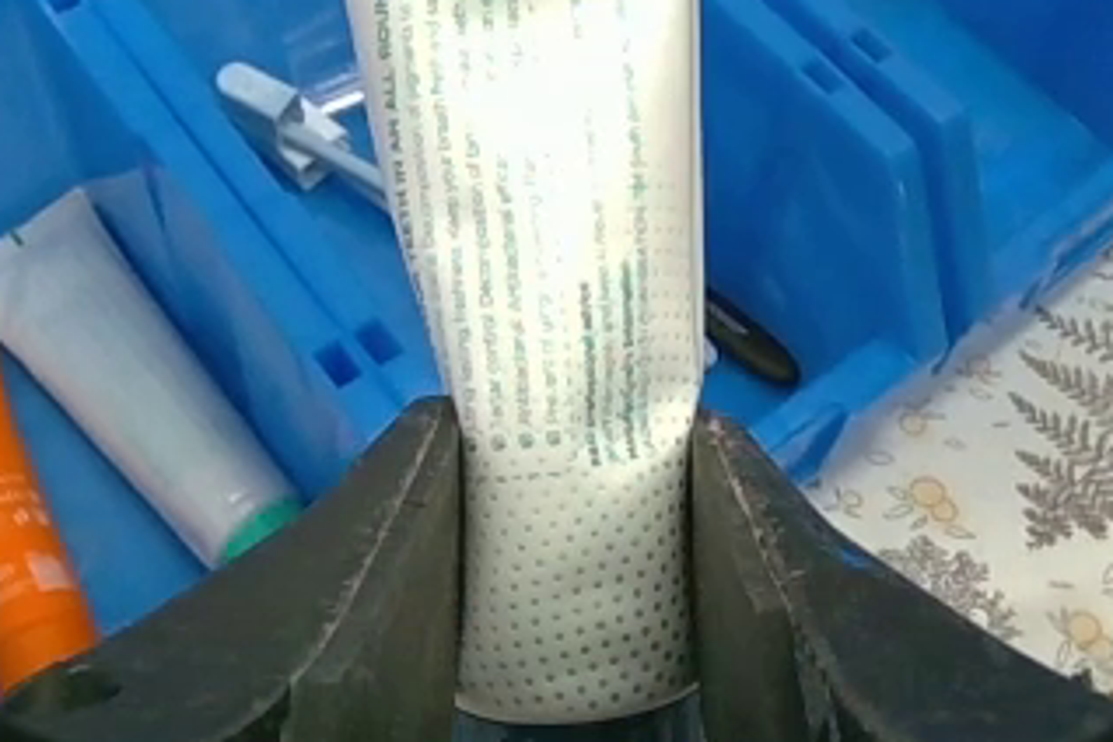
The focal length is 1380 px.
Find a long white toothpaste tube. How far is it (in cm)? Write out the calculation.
Pixel: (64, 299)
Edge pixels: (79, 424), (187, 348)
Apparent span = √((187 − 79)² + (424 − 348)²) = 132 px
Physical span ≈ 3.8 cm
Distance = focal length × physical span ÷ apparent span = 1380 × 3.8 ÷ 132 = 39.7 cm
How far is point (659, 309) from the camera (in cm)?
13.6
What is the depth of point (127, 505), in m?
0.397
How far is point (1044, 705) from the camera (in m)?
0.071
